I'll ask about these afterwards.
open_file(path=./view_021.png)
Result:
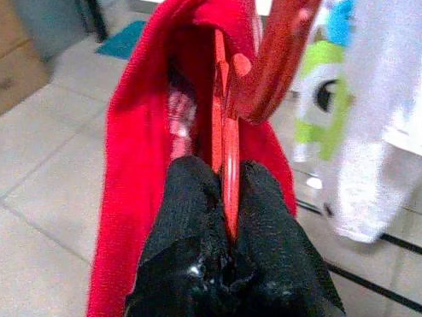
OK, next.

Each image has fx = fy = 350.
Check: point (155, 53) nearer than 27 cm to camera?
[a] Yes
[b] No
a

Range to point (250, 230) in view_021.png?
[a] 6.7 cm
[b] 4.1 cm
a

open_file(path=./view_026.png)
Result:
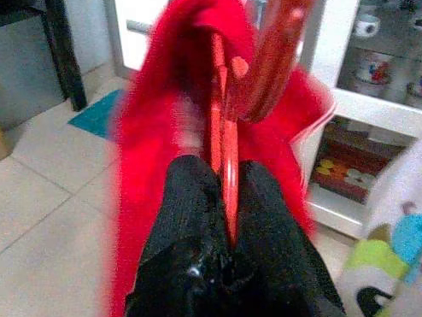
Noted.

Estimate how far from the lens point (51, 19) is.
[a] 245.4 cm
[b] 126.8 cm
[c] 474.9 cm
b

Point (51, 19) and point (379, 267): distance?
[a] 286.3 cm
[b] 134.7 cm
b

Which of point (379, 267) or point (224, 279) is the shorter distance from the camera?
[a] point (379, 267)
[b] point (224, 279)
b

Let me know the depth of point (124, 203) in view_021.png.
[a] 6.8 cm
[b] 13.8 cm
b

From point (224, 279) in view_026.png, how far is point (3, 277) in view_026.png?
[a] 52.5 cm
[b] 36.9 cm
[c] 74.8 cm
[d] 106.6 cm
d

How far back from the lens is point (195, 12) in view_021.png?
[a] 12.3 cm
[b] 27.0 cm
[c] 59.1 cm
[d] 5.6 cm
a

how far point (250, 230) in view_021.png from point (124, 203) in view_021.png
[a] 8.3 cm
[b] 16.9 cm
a

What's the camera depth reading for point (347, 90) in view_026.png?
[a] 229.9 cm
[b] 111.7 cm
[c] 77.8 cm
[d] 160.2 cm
c

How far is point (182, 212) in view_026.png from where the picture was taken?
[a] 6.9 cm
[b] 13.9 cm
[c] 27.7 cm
a

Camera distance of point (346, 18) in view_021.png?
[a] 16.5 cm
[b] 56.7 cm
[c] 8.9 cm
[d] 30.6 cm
b

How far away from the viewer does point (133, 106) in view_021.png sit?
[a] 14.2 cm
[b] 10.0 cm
a

